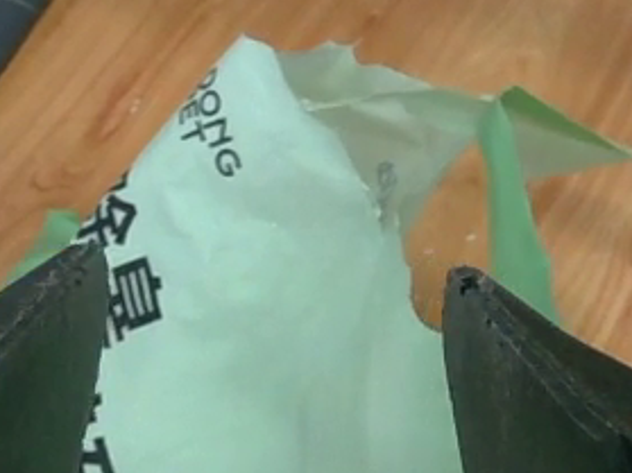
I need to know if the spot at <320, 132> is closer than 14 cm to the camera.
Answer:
No.
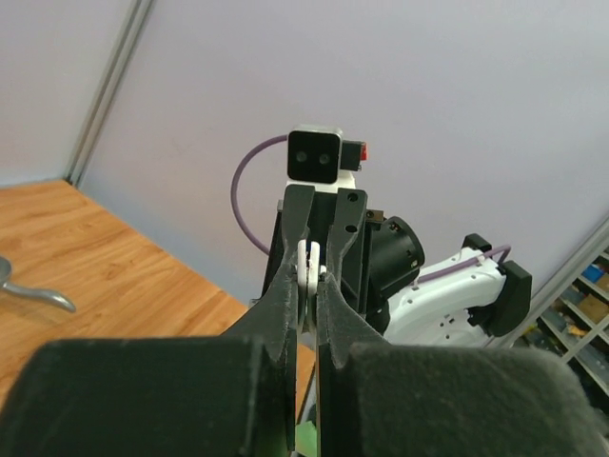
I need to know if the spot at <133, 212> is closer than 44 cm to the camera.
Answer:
No.
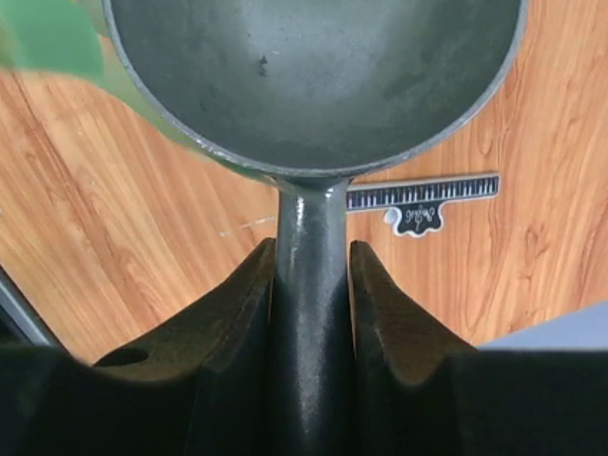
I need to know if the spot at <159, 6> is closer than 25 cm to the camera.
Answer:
Yes.
